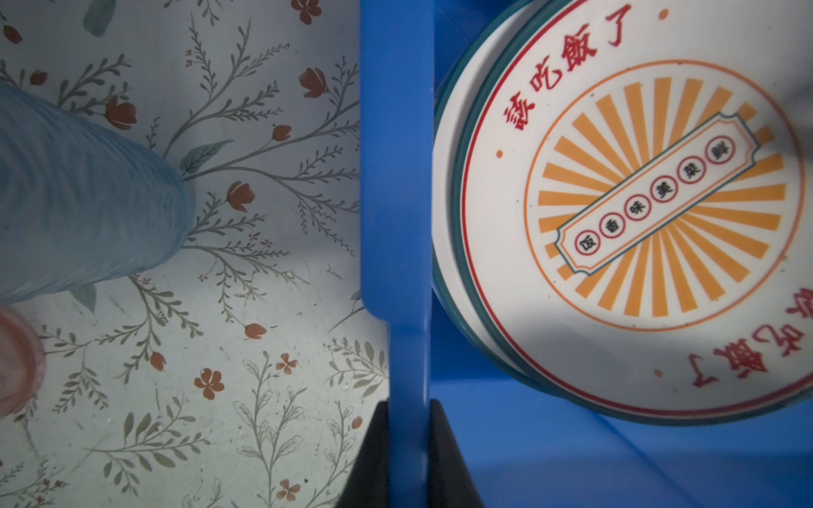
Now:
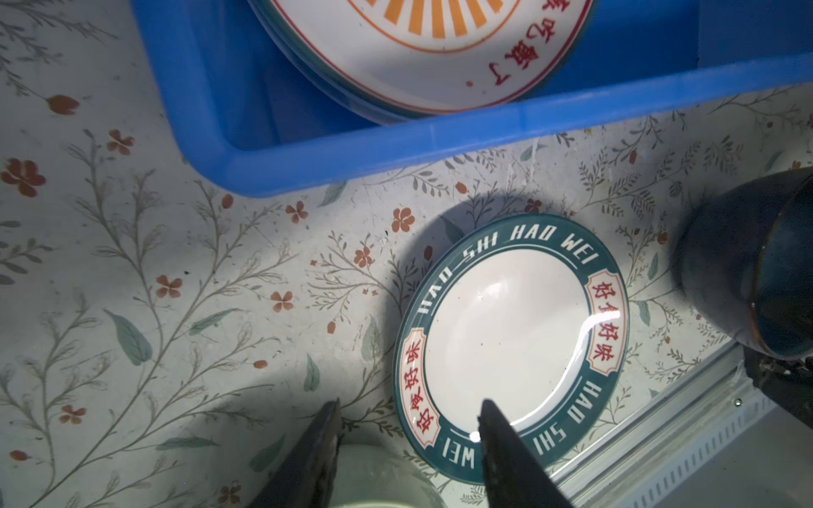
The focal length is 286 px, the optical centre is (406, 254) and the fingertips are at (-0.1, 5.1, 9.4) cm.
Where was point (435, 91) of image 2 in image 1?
[609, 374]
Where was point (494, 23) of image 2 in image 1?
[707, 311]
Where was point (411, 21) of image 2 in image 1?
[603, 297]
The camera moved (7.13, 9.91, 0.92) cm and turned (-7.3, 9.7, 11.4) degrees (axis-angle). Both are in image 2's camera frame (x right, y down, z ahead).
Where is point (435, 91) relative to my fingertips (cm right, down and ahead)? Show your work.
Match in image 1: (609, 374)
Lens distortion: small, but non-square pixels can throw off triangulation
Depth ≈ 15.2 cm
Right of the camera ≈ 1.5 cm
Down from the camera ≈ -8.1 cm
Offset = (right, down, depth) − fingertips = (1.5, -8.1, 15.2) − (-0.1, 5.1, 9.4) = (1.6, -13.2, 5.8) cm
Between the fingers? no
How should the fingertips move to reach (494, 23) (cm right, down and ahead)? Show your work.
Match in image 1: (707, 311)
Lens distortion: small, but non-square pixels can throw off triangulation
Depth ≈ 16.2 cm
Right of the camera ≈ 5.0 cm
Down from the camera ≈ -12.2 cm
Offset = (right, down, depth) − fingertips = (5.0, -12.2, 16.2) − (-0.1, 5.1, 9.4) = (5.1, -17.3, 6.8) cm
Between the fingers? no
